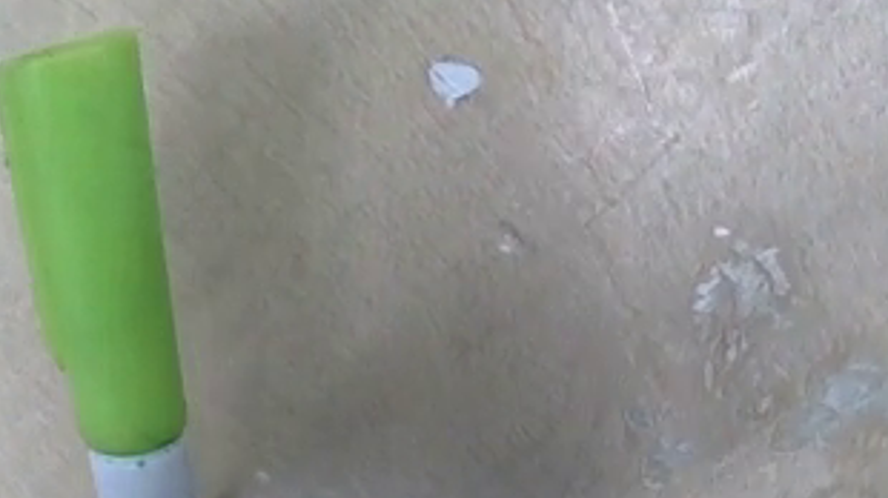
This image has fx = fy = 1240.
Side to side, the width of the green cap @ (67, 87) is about 13 mm.
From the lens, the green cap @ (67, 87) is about 108 mm away.
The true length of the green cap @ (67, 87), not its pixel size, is 41 mm.
